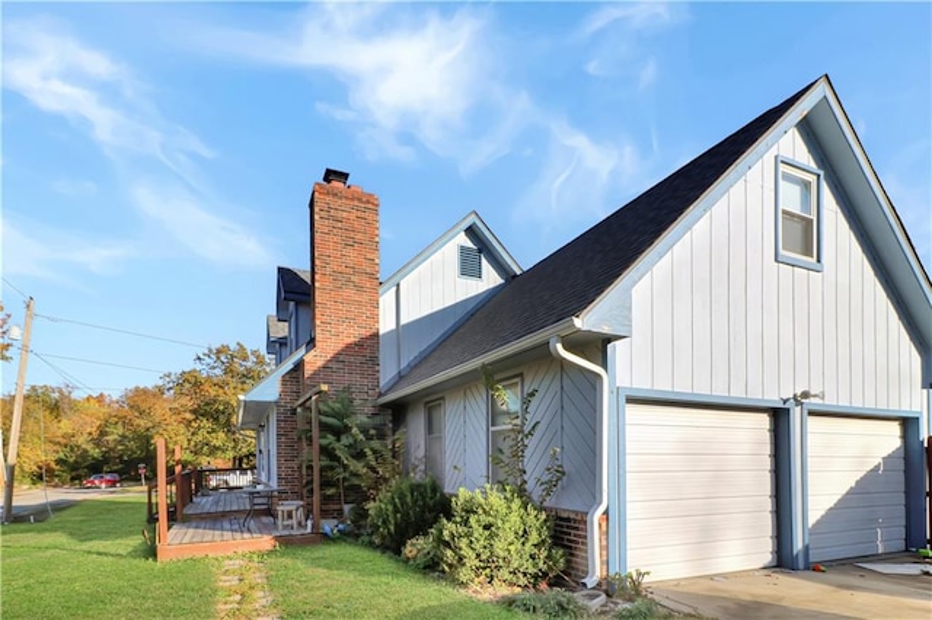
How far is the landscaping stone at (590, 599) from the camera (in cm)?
536.3
